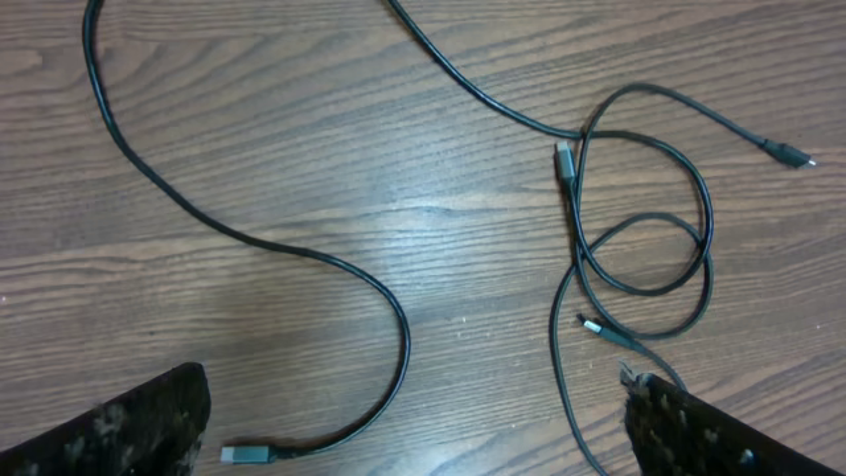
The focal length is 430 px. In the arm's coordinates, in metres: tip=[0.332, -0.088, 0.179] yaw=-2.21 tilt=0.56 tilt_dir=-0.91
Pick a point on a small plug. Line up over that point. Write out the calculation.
Small plug: pixel (783, 152)
Where the gripper would land: (374, 314)
Offset right in the picture ≈ 0.317 m
Offset up in the picture ≈ 0.123 m
Picture right, in the arm's axes = (cos(yaw), sin(yaw)) = (cos(-2.21), sin(-2.21)) = (-0.597, -0.803)
Picture up, in the arm's axes = (-sin(yaw), cos(yaw)) = (0.803, -0.597)
Move = offset right × picture right + offset up × picture up = 0.317 × (-0.597, -0.803) + 0.123 × (0.803, -0.597) = (-0.090, -0.328) m
New position = tip + move = (0.332, -0.088) + (-0.090, -0.328) = (0.242, -0.416) m
Distance to move = √((-0.090)² + (-0.328)²) = 0.340 m
Lined up already (within 0.02 m)? 0.340 ≥ 0.02, so no
